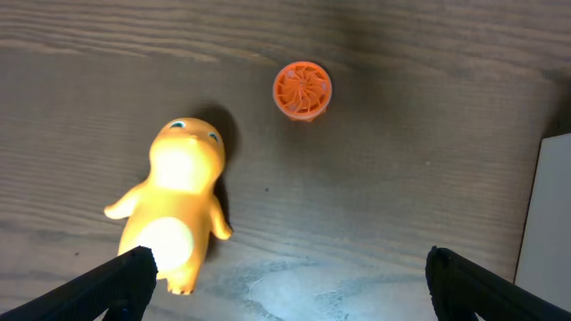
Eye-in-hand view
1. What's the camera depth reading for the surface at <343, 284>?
Approx. 25.7 cm.
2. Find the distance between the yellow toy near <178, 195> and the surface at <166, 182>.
Approx. 1.4 cm.
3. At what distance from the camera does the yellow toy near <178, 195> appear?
Approx. 22.6 cm.
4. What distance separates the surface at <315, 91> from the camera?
Approx. 25.3 cm.
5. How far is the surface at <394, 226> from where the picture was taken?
Approx. 25.7 cm.
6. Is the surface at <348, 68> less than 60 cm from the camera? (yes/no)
Yes.
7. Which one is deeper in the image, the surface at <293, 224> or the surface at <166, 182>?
The surface at <293, 224>.
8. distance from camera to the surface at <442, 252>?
Approx. 8.5 cm.
